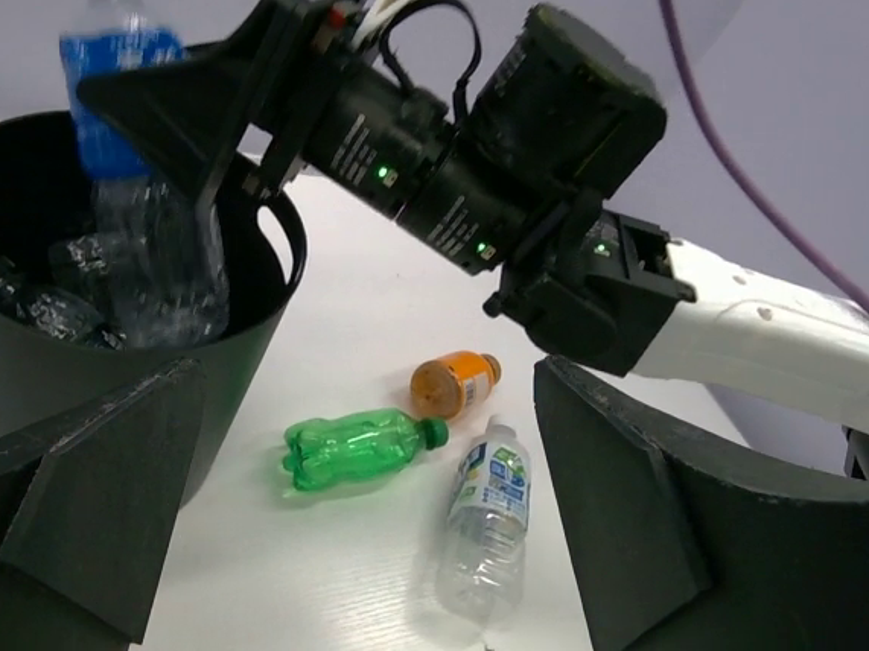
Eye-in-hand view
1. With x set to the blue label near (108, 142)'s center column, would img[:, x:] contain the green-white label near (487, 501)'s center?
yes
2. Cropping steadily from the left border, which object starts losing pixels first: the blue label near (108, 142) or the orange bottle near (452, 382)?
the blue label
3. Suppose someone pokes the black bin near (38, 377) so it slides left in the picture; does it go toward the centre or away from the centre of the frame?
away from the centre
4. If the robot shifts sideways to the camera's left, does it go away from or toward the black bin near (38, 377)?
toward
